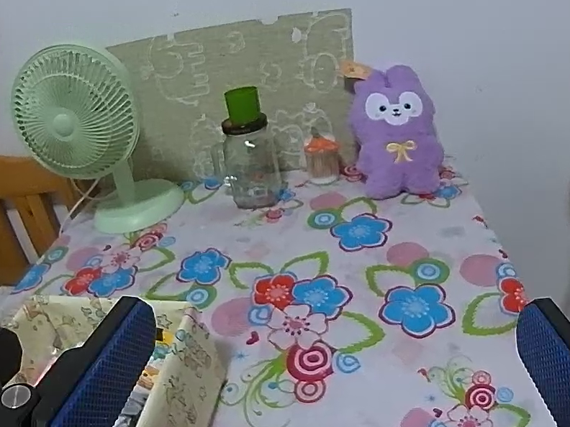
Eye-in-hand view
Suppose a caption reads 'the purple plush bunny appears on the right side of the green desk fan'. Is the caption correct?

yes

In a mirrored, selfie-style preview of this shot, which way from the green desk fan is the purple plush bunny: left or right?

left

